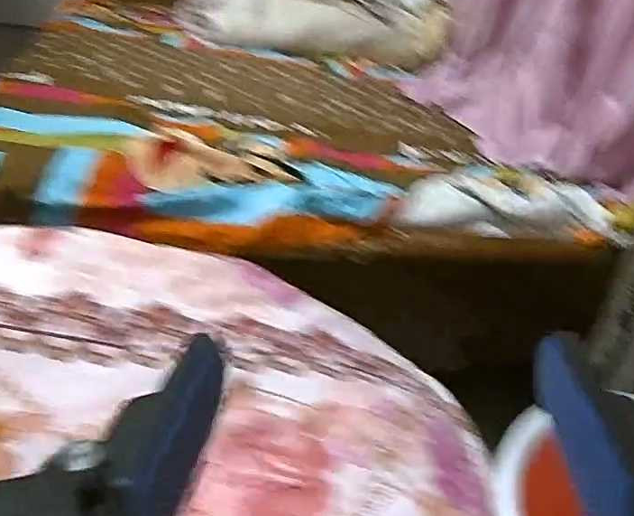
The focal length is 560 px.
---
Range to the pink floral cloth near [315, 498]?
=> 225 mm
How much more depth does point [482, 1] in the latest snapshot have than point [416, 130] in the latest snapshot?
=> 213 mm
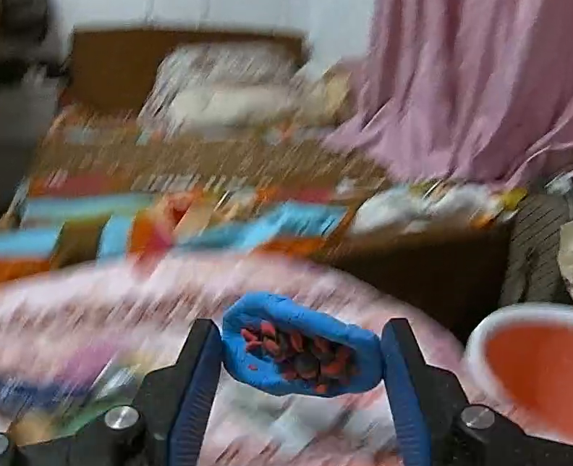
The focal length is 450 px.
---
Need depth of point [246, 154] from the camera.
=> 1551 mm
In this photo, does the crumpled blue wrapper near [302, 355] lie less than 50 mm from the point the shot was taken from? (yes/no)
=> no
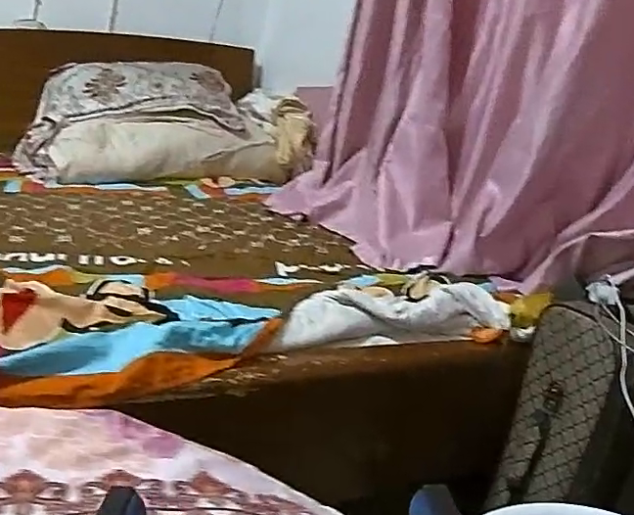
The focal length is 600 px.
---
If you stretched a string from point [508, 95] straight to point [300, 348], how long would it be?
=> 787 mm
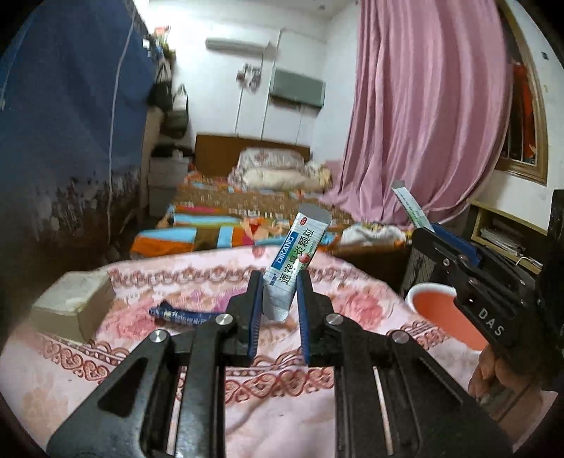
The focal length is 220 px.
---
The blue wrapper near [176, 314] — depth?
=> 196 mm
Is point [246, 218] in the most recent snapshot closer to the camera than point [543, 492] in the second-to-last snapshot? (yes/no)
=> no
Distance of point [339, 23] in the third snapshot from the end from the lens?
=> 2351 mm
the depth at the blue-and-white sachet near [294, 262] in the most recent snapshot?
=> 126 mm
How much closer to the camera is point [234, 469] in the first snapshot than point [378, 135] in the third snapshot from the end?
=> 1391 mm
